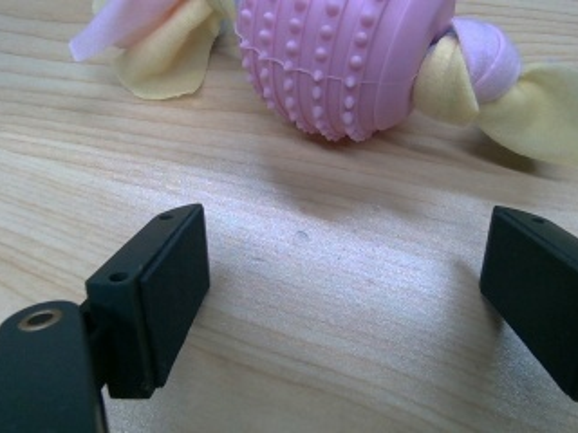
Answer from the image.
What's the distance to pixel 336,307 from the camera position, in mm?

99

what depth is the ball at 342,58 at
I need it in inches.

3.4

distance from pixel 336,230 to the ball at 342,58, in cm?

4.5

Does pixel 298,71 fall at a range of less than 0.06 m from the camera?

No

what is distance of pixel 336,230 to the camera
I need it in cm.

10.9

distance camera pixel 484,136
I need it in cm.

12.1

